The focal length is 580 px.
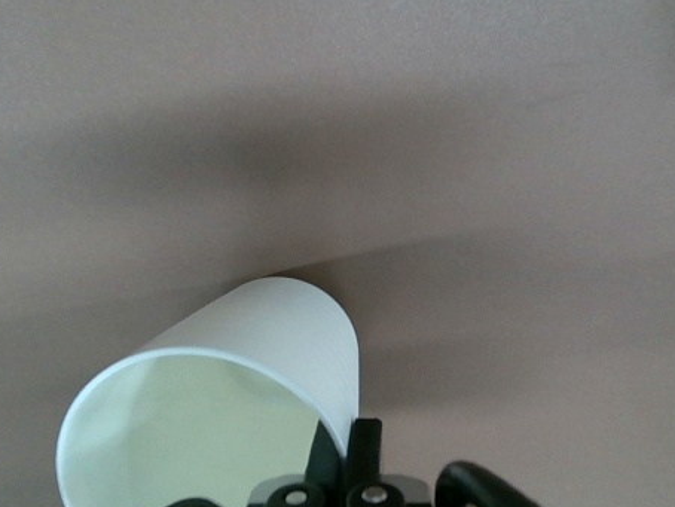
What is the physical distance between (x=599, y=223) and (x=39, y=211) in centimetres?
19.5

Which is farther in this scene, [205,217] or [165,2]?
[205,217]

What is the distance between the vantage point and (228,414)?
0.681 ft

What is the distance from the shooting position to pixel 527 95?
18.1cm

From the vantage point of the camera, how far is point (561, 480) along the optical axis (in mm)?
229

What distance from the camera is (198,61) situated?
0.611ft

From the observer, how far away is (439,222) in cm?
19.7

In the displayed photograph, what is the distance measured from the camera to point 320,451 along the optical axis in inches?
5.55

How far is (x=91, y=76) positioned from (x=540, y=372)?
7.41 inches

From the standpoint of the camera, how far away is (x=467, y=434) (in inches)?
8.85

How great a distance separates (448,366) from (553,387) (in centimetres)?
4.2

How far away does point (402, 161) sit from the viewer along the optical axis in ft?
0.628

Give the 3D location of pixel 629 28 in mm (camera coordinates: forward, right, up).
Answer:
(171, 92, 71)

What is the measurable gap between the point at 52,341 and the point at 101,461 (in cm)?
8.1

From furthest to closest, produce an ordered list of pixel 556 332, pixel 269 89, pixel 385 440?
pixel 385 440
pixel 556 332
pixel 269 89

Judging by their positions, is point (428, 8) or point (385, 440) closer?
point (428, 8)

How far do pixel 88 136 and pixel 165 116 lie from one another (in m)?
0.027

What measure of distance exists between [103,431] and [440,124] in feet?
0.443

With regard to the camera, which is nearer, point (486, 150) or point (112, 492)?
point (112, 492)

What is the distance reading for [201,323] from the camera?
6.21 inches

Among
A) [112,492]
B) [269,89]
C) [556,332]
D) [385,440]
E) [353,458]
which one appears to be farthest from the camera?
[385,440]

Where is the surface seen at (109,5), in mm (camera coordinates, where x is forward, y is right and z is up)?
(183, -71, 78)

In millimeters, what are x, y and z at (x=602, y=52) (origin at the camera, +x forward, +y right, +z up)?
(174, 84, 64)
